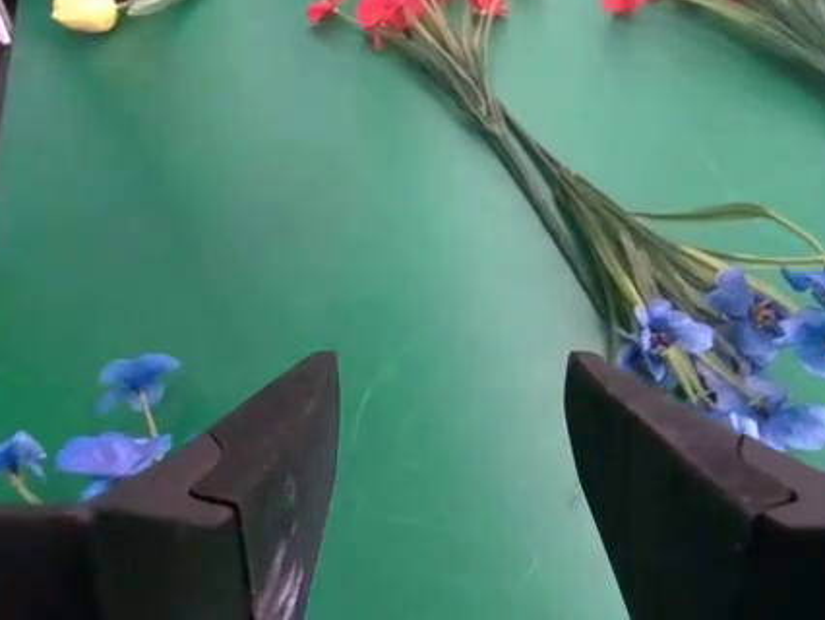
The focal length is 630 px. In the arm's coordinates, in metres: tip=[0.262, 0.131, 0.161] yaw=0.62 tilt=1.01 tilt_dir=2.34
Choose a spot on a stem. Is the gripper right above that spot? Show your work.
Stem: at (20, 485)
Spot straight below the gripper: (516, 569)
Error right in the image ≈ -0.206 m
Error up in the image ≈ 0.034 m
Image right, in the arm's axes = (cos(yaw), sin(yaw)) = (cos(0.62), sin(0.62)) = (0.814, 0.581)
Image up, in the arm's axes = (-sin(yaw), cos(yaw)) = (-0.581, 0.814)
Move = error right × image right + error up × image up = -0.206 × (0.814, 0.581) + 0.034 × (-0.581, 0.814) = (-0.187, -0.092) m
Goal = tip + move = (0.262, 0.131) + (-0.187, -0.092) = (0.075, 0.039) m
Distance to move = √((-0.187)² + (-0.092)²) = 0.208 m
Lined up (within 0.02 m)? 0.208 ≥ 0.02, so no
